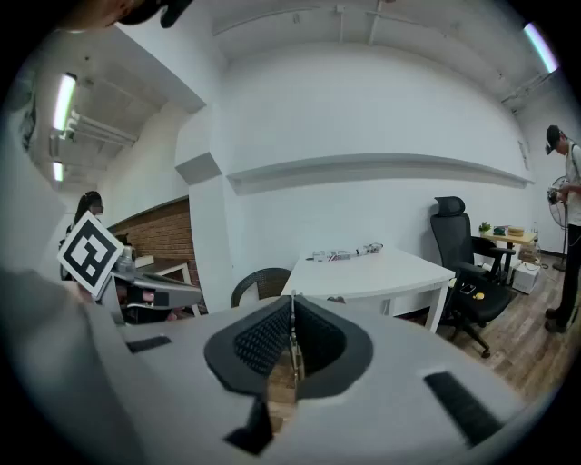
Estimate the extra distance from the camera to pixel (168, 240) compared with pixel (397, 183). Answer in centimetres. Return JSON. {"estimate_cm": 46.4}
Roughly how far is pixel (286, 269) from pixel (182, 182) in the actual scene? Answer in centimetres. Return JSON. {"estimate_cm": 138.7}
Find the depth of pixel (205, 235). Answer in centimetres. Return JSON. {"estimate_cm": 107.4}
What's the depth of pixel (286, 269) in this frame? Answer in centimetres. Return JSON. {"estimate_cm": 116.1}
